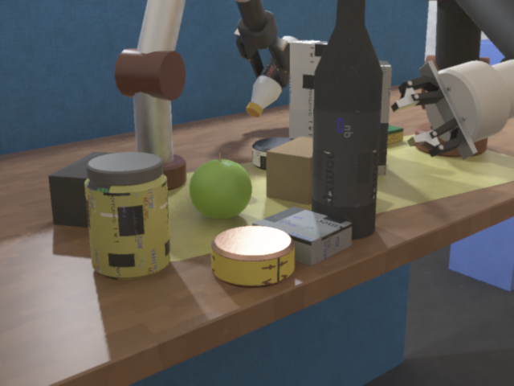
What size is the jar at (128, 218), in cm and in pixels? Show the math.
Real size: about 13.1 cm
Edge pixels: (123, 152), (133, 279)
Size in pixels = sqrt((133 - 123)^2 + (279 - 152)^2) = 127 px
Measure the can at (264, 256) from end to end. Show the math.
Real size: about 8.2 cm
Edge pixels: (211, 256), (294, 256)
Size in pixels = 294 - 211 = 83 px
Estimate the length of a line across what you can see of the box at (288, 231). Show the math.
Real size: about 10.4 cm
Edge pixels: (254, 222), (345, 248)
Size in pixels = sqrt((345 - 254)^2 + (248 - 222)^2) = 95 px
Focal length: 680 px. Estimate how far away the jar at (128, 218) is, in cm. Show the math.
Depth = focal length * real size / size in pixels = 680 * 13.1 / 127 = 70.1 cm
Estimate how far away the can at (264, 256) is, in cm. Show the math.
Depth = focal length * real size / size in pixels = 680 * 8.2 / 83 = 67.2 cm
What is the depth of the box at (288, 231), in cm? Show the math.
Depth = focal length * real size / size in pixels = 680 * 10.4 / 95 = 74.4 cm
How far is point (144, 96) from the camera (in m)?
0.925
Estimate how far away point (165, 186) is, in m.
0.684
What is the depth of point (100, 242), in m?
0.671
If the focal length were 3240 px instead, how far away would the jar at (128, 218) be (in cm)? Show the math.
Depth = focal length * real size / size in pixels = 3240 * 13.1 / 127 = 334.2 cm
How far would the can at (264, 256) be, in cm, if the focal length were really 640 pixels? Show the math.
Depth = focal length * real size / size in pixels = 640 * 8.2 / 83 = 63.2 cm
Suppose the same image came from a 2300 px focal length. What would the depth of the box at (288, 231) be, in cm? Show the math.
Depth = focal length * real size / size in pixels = 2300 * 10.4 / 95 = 251.8 cm
